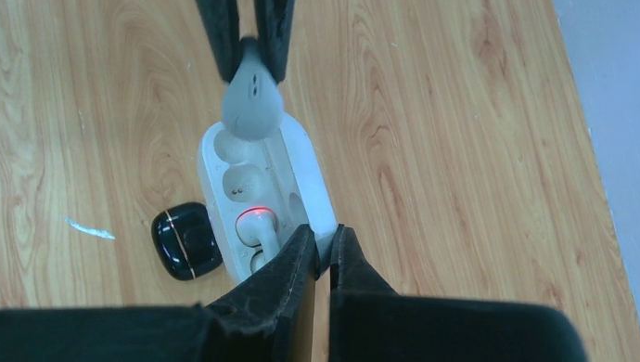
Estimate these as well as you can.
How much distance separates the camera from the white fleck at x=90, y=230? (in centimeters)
The camera is 27.8 cm from the white fleck at x=90, y=230.
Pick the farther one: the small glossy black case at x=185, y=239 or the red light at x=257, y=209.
Farther: the small glossy black case
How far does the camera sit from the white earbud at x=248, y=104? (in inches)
Roughly 4.1 in.
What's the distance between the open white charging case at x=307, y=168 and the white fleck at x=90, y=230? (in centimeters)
Just about 21.0 cm.
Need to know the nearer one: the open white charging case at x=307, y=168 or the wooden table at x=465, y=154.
The open white charging case is the nearer one.
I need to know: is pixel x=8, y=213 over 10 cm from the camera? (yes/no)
yes
